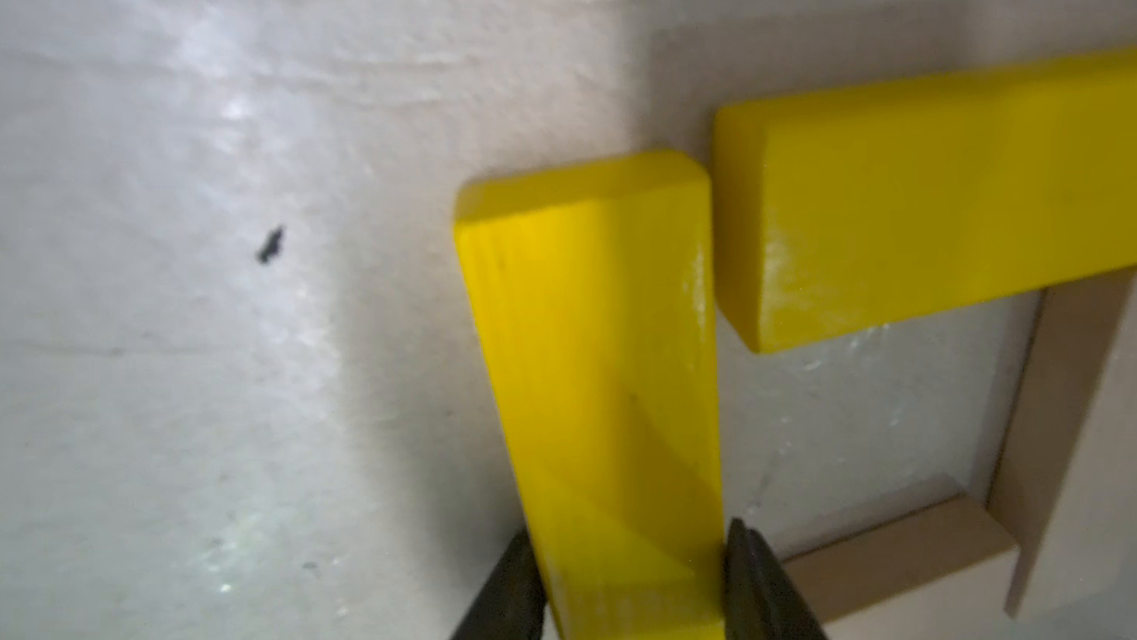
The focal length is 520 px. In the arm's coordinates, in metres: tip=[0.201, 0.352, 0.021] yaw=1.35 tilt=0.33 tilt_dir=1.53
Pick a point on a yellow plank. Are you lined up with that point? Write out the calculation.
Yellow plank: at (602, 377)
Where the gripper would land: (640, 573)
Gap right in the image ≈ -0.008 m
Gap up in the image ≈ 0.045 m
Image right, in the arm's axes = (cos(yaw), sin(yaw)) = (cos(1.35), sin(1.35)) = (0.219, 0.976)
Image up, in the arm's axes = (-sin(yaw), cos(yaw)) = (-0.976, 0.219)
Move = gap right × image right + gap up × image up = -0.008 × (0.219, 0.976) + 0.045 × (-0.976, 0.219) = (-0.046, 0.002) m
Target = tip + move = (0.201, 0.352) + (-0.046, 0.002) = (0.155, 0.354) m
Length of the move = √((-0.046)² + 0.002²) = 0.046 m
Lined up (within 0.02 m)? 0.046 ≥ 0.02, so no
